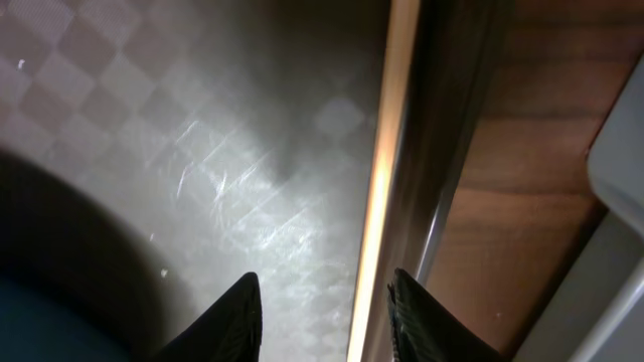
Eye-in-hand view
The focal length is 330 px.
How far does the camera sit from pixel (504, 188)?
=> 4.7 in
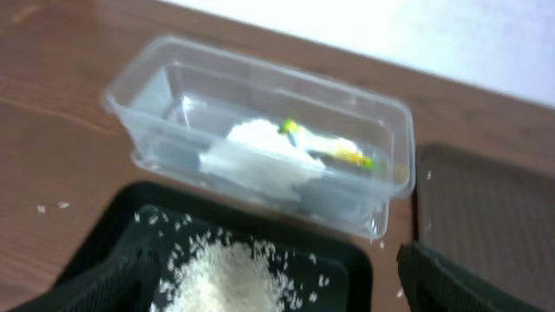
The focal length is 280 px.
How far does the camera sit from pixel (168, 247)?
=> 11.7 in
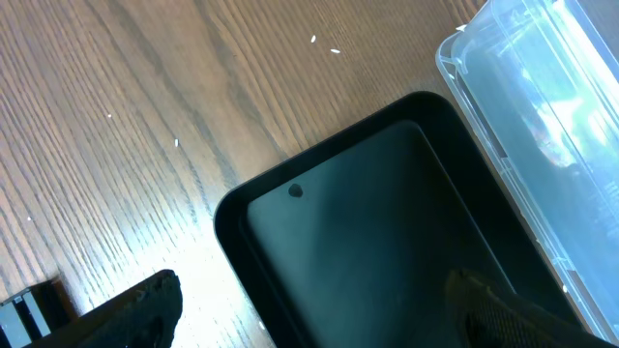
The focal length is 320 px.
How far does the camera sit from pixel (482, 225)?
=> 9.9 in
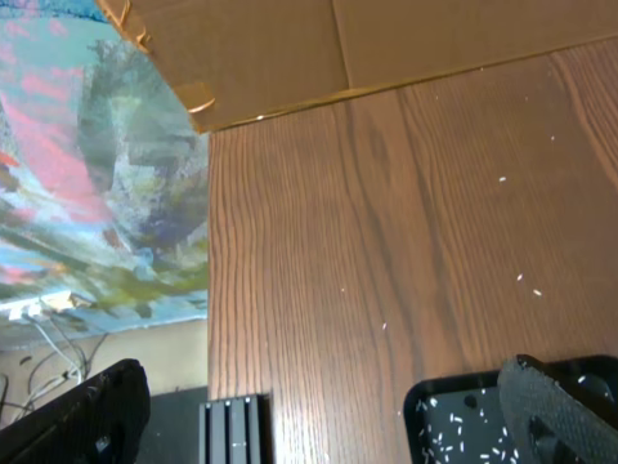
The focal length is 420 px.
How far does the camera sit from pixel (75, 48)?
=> 18.6 in
